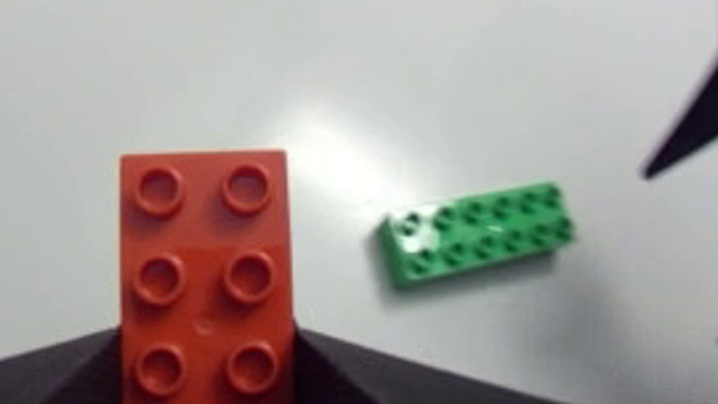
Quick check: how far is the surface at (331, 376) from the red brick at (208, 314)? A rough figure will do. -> about 0.03 meters
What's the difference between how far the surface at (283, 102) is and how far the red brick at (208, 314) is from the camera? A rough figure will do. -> about 0.17 meters
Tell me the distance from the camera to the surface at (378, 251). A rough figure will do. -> about 0.27 meters
